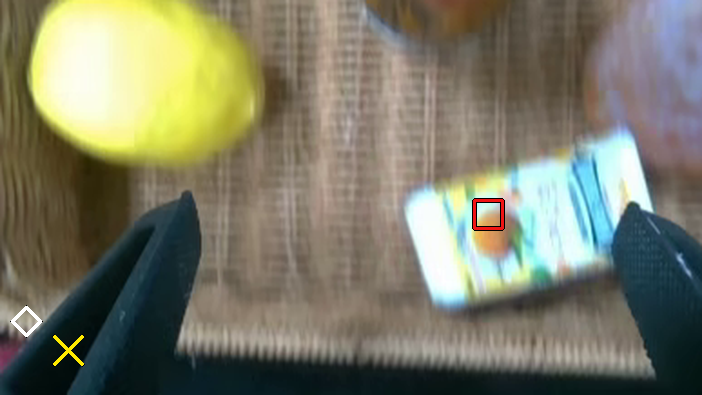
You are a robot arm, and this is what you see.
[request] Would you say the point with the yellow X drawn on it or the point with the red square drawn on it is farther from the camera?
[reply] point with the red square drawn on it
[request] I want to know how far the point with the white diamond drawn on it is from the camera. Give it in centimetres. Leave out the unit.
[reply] 18.8
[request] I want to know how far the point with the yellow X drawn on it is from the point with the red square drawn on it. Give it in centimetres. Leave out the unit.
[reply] 14.6
